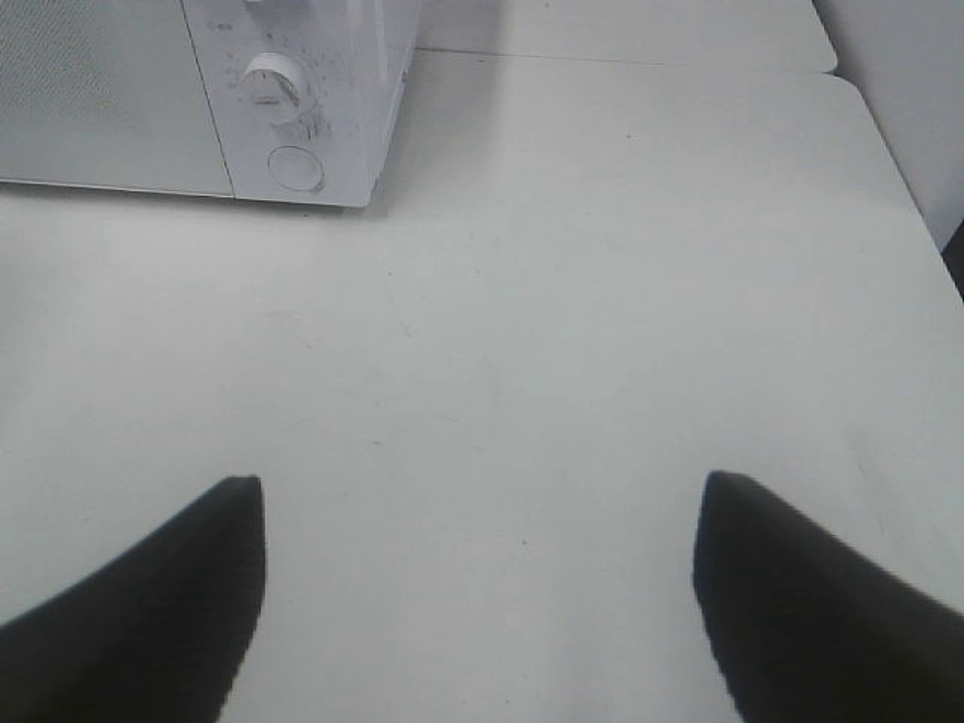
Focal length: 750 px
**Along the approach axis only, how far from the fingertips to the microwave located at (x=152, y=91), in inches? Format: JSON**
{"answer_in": 15.3}

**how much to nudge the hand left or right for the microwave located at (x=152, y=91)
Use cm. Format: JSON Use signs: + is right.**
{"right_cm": -19.2}

